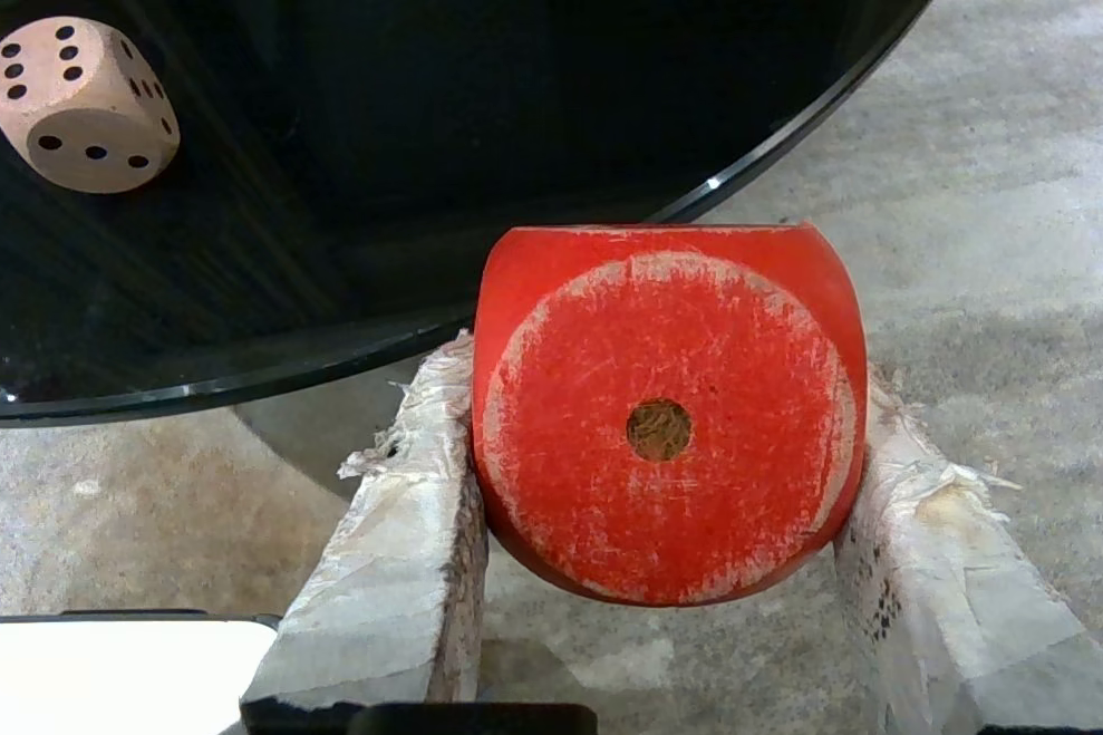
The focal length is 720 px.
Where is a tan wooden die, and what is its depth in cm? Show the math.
Location: (79, 103)
Opposite edges: (15, 150), (146, 62)
Apparent span = √((146 − 15)² + (150 − 62)²) = 158 px
Physical span ≈ 6.2 cm
Distance from the camera = focal length × physical span ÷ apparent span = 720 × 6.2 ÷ 158 = 28.3 cm
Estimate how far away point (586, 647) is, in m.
0.64
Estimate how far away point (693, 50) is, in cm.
31.6
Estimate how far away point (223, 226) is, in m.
0.30
